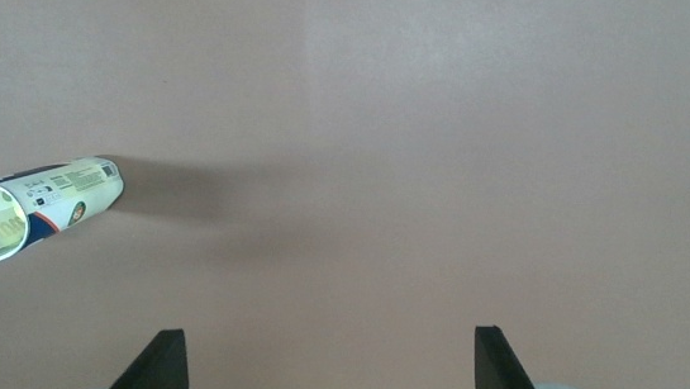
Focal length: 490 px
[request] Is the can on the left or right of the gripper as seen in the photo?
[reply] Left.
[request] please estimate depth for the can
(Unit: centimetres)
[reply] It's about 44.1 centimeters away.
